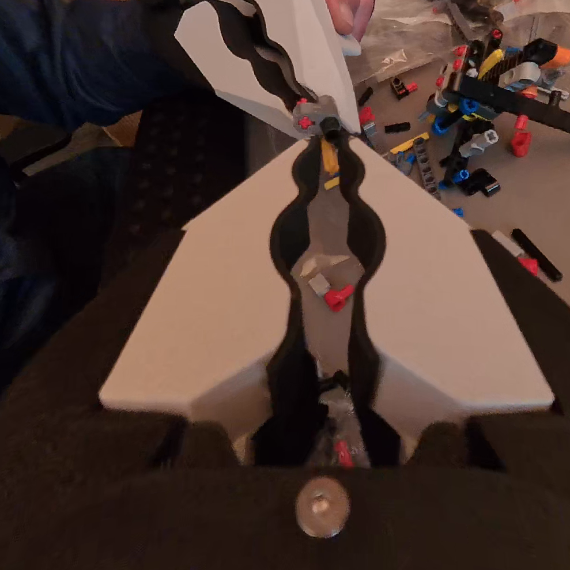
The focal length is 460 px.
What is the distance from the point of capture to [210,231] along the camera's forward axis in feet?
0.313

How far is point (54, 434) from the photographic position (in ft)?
0.223

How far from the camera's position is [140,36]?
0.339 metres

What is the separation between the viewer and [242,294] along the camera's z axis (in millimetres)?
83

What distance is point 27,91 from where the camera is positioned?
1.307ft

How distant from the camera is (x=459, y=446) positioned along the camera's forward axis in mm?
62

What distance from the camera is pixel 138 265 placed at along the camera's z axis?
0.090 metres

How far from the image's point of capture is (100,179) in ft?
1.854

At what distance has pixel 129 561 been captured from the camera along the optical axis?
5.4cm
